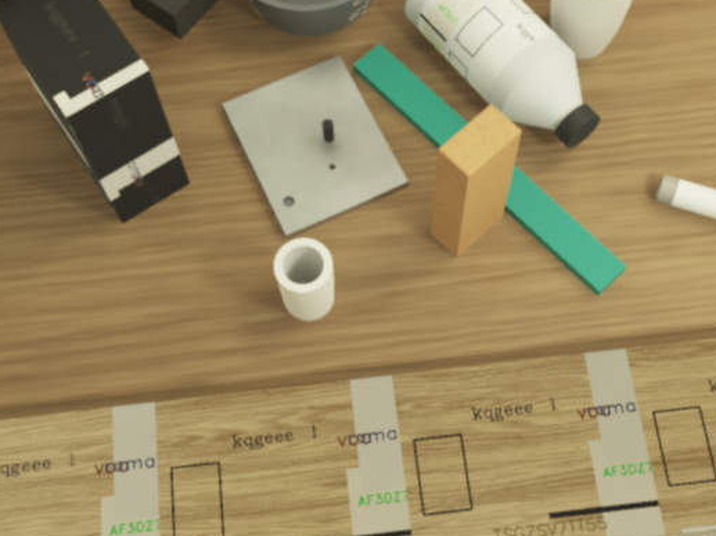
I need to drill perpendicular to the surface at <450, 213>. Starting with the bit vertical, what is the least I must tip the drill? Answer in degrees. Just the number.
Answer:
90
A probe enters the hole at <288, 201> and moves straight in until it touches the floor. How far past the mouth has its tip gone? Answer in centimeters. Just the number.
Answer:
0.7
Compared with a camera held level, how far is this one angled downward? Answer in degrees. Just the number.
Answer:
68
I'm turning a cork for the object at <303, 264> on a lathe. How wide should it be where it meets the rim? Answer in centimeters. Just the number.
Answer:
2.6
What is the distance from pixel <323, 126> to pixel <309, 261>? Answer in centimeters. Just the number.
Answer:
10.2
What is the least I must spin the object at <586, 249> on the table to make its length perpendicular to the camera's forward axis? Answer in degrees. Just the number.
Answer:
47
